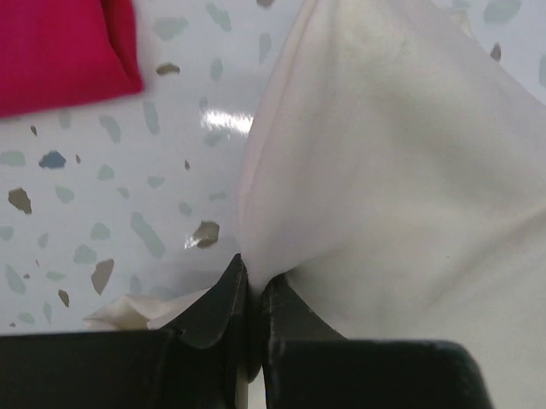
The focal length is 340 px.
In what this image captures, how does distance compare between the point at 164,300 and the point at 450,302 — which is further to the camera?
the point at 164,300

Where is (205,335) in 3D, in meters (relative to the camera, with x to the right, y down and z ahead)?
(-0.014, 0.026, 0.068)

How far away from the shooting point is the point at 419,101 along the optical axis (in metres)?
0.16

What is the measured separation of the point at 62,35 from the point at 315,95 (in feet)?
0.45

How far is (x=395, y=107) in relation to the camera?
163 mm

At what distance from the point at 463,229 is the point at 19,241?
27.8 cm

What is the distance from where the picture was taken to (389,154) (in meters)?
0.17

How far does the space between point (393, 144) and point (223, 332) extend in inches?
5.28

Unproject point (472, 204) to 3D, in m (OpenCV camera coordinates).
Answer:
(0.101, 0.000, 0.169)

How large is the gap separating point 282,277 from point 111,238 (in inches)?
5.77

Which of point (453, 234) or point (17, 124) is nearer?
point (453, 234)

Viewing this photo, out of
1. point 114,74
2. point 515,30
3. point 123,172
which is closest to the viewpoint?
point 515,30

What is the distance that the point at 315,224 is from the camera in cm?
16.9

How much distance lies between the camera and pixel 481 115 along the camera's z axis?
0.15 metres

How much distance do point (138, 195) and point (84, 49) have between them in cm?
8.3

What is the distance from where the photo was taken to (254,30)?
0.18 meters

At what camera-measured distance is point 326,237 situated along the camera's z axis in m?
0.17

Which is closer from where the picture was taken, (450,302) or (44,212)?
(450,302)

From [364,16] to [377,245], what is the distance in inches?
4.40

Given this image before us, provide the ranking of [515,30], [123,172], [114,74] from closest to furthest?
[515,30]
[114,74]
[123,172]

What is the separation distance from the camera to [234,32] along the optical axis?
7.08 inches

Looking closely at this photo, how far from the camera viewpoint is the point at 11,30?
0.602ft

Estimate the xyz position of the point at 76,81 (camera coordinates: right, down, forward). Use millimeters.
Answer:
(-105, -66, 181)
